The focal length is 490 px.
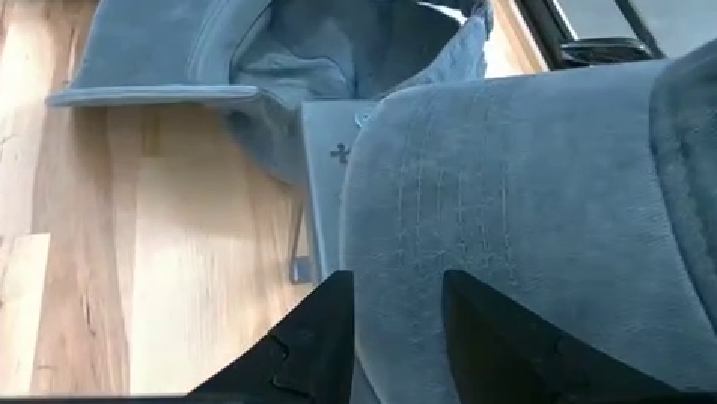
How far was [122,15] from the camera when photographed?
1.063ft

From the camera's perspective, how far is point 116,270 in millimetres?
264

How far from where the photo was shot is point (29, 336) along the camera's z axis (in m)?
0.24

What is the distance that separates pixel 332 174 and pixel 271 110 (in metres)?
0.10

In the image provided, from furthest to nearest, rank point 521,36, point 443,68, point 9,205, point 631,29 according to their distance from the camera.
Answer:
point 631,29, point 521,36, point 9,205, point 443,68

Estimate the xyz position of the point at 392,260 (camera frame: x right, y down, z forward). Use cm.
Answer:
(0.9, 1.5, 12.3)

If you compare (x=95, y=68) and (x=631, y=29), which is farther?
(x=631, y=29)

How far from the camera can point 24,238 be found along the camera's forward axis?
0.26 m

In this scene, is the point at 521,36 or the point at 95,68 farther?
the point at 521,36

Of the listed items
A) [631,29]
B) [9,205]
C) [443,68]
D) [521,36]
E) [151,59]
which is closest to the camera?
[443,68]

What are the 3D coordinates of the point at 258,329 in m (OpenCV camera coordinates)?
(-0.054, 0.069, 0.262)

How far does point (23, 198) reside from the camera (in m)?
0.28

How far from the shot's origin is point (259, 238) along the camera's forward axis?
0.29m

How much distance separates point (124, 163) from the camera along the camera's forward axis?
0.30 m

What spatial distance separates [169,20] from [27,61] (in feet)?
0.32

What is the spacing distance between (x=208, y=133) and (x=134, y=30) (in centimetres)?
8.5

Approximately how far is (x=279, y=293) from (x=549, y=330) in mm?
215

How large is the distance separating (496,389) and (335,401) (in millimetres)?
25

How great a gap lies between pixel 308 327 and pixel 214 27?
306 mm

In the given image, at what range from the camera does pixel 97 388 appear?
0.768ft

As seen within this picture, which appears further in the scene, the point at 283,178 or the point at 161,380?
the point at 283,178

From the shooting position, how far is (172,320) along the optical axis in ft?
0.84

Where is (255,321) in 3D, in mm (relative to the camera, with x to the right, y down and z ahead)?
(-56, 65, 264)
